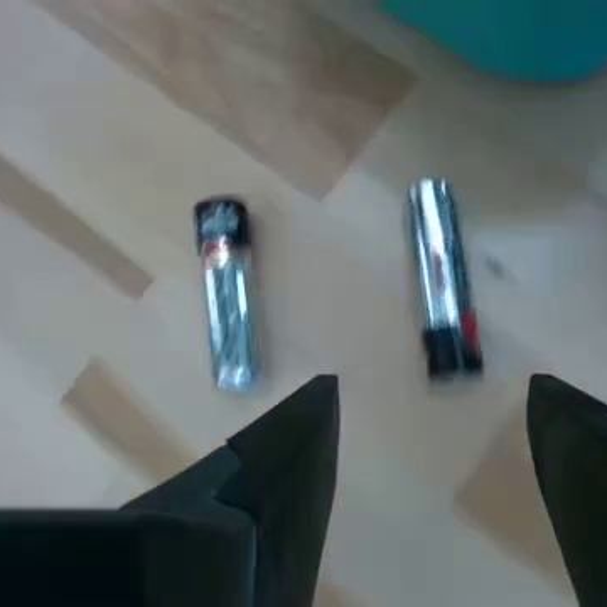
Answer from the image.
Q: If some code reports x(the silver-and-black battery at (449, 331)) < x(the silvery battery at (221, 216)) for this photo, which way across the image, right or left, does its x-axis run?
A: Left
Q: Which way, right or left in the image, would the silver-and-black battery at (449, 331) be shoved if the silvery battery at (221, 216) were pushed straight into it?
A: Right
